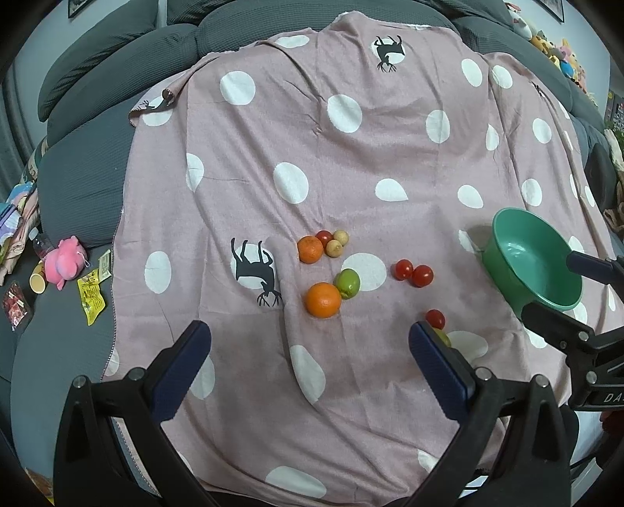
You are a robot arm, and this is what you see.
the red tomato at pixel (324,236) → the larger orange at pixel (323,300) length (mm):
122
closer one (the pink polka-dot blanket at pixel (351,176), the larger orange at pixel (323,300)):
larger orange
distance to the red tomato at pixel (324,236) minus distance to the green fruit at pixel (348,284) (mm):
67
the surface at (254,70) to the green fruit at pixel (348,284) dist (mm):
384
